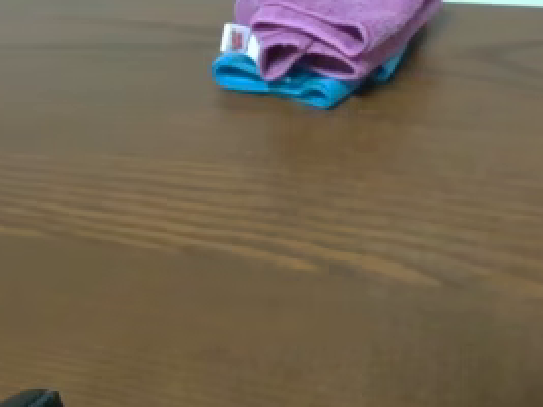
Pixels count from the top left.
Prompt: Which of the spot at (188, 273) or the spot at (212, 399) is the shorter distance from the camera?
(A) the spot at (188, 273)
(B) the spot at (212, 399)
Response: B

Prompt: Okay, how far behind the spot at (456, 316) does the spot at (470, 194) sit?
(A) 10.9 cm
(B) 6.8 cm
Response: B

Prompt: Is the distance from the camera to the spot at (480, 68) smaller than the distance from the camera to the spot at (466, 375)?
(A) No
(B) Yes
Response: A

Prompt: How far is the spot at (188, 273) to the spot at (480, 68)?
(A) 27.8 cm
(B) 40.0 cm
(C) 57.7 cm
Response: A

